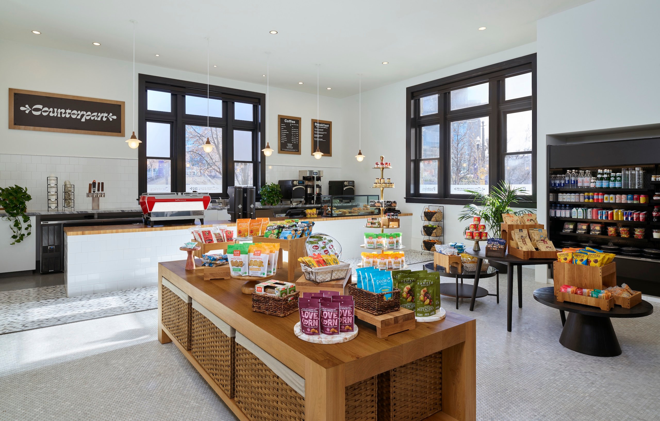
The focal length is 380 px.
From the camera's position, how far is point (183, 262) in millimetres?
3236

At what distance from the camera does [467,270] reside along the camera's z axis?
13.8 ft

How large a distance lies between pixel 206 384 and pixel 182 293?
635 millimetres

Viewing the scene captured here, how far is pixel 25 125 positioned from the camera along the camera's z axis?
6168 millimetres

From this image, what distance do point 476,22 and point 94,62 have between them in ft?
20.7

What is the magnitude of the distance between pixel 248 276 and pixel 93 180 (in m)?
5.52

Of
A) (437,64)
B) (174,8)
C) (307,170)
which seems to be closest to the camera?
(174,8)

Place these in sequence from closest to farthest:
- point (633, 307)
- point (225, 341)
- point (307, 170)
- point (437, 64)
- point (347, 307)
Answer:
point (347, 307), point (225, 341), point (633, 307), point (437, 64), point (307, 170)

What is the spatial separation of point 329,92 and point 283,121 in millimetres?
1399

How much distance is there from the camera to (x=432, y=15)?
16.9 ft

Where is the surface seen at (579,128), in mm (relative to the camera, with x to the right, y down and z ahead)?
(3236, -1063, 4941)

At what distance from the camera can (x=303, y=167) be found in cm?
924

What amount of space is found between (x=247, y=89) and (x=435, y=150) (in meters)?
4.25

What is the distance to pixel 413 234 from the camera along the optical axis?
8.12 meters

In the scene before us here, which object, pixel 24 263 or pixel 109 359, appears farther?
pixel 24 263

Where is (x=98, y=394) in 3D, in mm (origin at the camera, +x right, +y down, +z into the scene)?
(-1460, 1158, 2406)

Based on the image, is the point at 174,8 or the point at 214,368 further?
the point at 174,8

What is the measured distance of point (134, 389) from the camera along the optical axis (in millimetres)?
2475

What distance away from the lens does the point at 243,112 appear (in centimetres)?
855

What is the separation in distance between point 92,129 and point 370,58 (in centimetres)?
507

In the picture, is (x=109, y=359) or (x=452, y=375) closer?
(x=452, y=375)

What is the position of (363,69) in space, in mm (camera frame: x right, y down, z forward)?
(667, -2768, 7512)

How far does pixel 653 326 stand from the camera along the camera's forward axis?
3.62 metres
